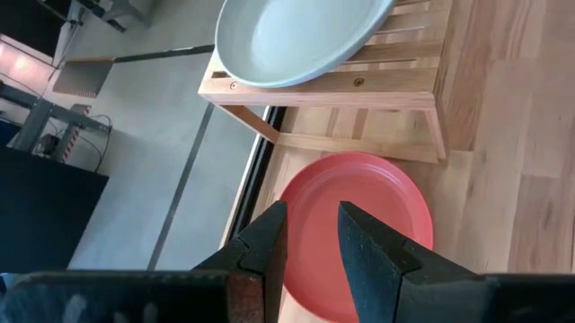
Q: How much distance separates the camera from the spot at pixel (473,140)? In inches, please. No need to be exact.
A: 13 in
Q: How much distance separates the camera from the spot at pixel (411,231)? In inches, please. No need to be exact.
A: 13 in
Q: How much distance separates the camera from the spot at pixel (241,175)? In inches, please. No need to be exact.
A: 65 in
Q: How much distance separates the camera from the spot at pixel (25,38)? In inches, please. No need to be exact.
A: 137 in
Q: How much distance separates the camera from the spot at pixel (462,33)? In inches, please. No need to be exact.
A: 15 in
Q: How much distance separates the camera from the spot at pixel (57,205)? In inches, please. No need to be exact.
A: 84 in
